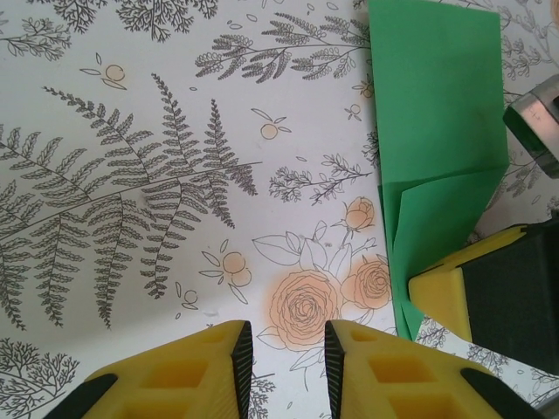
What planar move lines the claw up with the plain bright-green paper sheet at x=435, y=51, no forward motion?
right by 89 mm and up by 69 mm
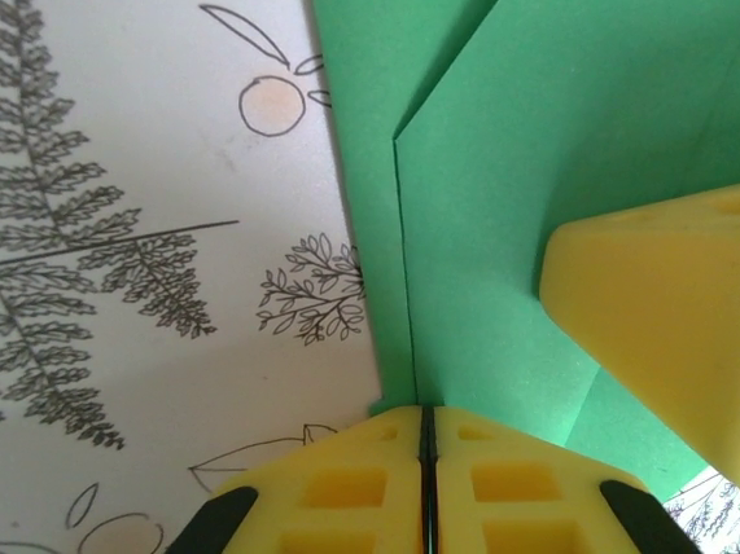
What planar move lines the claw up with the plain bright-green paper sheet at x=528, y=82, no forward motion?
right by 15 mm and up by 61 mm
